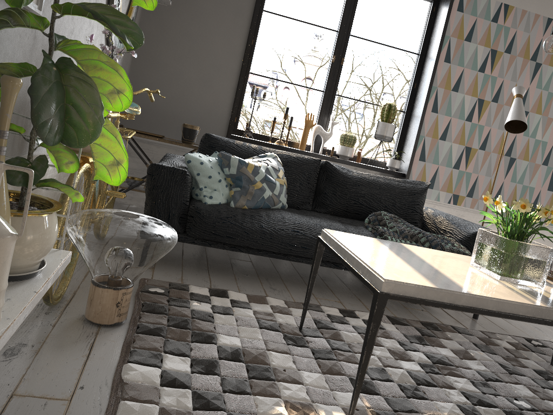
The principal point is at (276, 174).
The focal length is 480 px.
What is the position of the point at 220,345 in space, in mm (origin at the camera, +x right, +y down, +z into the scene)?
(-222, 677, 1896)

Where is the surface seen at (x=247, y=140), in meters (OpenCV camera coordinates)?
(-0.26, -0.32, 4.36)

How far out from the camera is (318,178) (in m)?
3.50

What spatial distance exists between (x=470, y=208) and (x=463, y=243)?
1.88 m

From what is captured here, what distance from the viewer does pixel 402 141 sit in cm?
486

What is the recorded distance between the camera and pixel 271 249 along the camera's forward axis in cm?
275

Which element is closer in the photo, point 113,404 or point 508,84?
point 113,404

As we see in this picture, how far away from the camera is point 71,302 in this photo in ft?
6.62

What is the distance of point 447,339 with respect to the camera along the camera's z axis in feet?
8.49

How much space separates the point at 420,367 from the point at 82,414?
145 cm

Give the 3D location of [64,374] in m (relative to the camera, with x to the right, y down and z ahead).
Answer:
(-0.67, 0.63, 1.51)

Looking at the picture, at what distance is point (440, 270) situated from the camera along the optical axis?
1867mm

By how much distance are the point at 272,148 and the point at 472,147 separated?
78.9 inches

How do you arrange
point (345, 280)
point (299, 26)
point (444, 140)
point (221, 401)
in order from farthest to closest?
point (299, 26), point (444, 140), point (345, 280), point (221, 401)

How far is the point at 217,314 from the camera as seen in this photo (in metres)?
2.20

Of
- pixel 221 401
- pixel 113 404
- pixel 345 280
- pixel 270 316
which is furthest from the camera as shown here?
pixel 345 280

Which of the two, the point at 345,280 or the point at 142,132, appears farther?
the point at 142,132

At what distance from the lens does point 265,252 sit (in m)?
2.77

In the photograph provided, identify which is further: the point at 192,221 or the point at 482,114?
the point at 482,114

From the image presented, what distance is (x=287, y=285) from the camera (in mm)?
2926

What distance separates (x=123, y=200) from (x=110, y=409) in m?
3.00

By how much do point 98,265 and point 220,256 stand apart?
1491 millimetres

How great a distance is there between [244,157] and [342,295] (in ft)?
3.63
